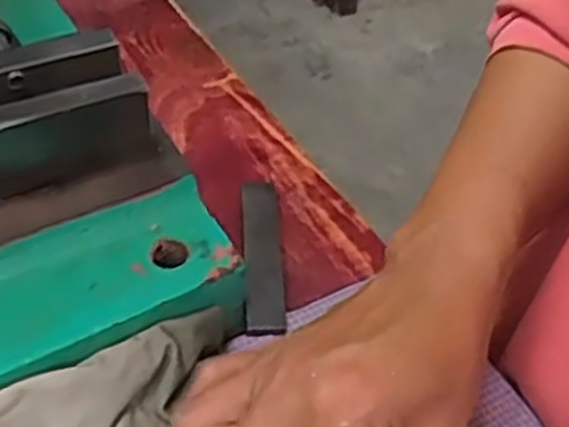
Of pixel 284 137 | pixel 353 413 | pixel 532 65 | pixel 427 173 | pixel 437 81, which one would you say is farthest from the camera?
pixel 437 81

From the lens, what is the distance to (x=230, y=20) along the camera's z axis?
6.113 ft

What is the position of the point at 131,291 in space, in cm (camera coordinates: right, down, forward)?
(-5.9, 3.0, 33.4)

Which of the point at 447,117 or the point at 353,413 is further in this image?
the point at 447,117

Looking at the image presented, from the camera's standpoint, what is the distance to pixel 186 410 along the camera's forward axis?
0.973ft

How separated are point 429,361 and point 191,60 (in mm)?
293

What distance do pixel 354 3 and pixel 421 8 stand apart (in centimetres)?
16.3

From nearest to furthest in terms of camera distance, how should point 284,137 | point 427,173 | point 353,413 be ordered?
point 353,413
point 284,137
point 427,173

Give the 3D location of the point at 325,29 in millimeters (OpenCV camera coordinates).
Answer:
(90, -402, 1843)

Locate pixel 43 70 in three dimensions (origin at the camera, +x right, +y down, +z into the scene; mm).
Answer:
(-94, -56, 337)

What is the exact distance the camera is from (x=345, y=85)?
1724mm

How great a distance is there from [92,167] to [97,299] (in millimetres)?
58

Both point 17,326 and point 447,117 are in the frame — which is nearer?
point 17,326

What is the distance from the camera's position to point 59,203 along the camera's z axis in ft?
1.134

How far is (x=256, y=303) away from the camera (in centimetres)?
38.6

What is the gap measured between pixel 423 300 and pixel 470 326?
0.070 feet

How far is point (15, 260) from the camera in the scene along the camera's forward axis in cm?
33.3

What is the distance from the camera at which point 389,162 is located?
1554mm

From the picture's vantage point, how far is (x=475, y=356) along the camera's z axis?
30.6 cm

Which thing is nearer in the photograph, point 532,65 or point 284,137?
point 532,65

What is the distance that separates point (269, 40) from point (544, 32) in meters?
1.444

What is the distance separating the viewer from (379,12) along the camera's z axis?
1881 millimetres

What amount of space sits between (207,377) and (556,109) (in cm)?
19.7
